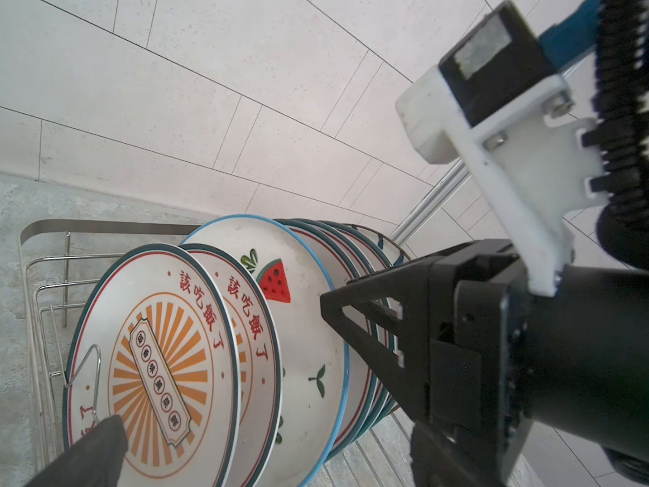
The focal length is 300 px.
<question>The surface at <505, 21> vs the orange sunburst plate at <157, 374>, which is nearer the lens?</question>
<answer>the surface at <505, 21></answer>
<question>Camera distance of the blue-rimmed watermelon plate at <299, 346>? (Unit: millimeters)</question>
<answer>Close to 205 millimeters.</answer>
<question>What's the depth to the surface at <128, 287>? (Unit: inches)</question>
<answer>About 8.1 inches from the camera.</answer>
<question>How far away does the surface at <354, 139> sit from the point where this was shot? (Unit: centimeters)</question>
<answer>It's roughly 61.3 centimeters from the lens.</answer>
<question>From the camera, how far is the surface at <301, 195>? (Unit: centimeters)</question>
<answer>It's roughly 64.3 centimeters from the lens.</answer>
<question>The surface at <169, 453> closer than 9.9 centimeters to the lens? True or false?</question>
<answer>false</answer>
